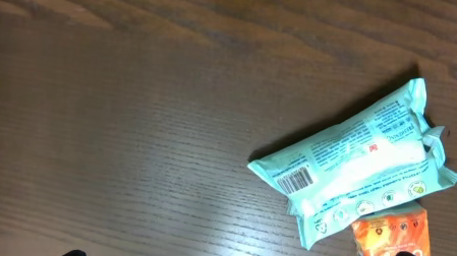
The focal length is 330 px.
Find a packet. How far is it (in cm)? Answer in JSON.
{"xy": [365, 167], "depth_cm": 22.9}
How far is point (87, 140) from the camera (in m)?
0.26
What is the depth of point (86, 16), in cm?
23.4
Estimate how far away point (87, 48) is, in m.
0.24
